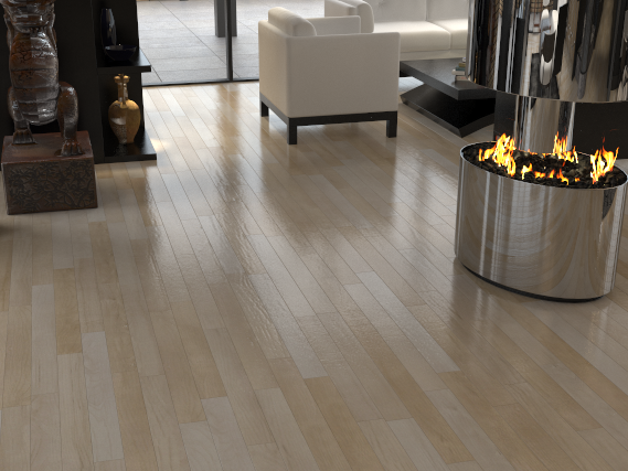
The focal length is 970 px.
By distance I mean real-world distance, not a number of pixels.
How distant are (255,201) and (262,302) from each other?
4.91ft

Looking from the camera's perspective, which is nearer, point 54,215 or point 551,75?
point 551,75

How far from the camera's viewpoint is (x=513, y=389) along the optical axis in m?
3.59

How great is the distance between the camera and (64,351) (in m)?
3.87

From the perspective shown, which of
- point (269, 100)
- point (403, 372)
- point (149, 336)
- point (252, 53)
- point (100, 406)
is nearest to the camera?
point (100, 406)

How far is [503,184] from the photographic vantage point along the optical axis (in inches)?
170

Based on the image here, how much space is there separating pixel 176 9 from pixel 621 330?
598cm

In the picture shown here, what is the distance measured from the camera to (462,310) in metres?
4.26

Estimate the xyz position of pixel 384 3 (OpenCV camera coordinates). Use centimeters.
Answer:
(64, -210, 903)

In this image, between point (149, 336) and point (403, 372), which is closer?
point (403, 372)

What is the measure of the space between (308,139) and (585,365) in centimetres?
373

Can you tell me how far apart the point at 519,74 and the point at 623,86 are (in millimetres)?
413

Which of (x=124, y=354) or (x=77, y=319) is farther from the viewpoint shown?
(x=77, y=319)

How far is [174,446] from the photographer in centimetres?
320

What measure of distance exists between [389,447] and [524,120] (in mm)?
1810

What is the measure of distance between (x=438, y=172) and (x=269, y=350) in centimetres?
275

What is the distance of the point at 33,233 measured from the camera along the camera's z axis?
5.21 metres

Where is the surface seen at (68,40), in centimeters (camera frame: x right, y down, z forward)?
(-156, -124, 622)

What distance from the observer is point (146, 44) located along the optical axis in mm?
8939

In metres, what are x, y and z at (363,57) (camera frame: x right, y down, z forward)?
(0.34, -1.24, 6.92)

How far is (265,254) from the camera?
16.1 ft

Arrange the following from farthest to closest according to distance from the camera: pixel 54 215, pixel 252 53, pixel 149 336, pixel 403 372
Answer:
1. pixel 252 53
2. pixel 54 215
3. pixel 149 336
4. pixel 403 372

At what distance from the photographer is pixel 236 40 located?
9147 mm
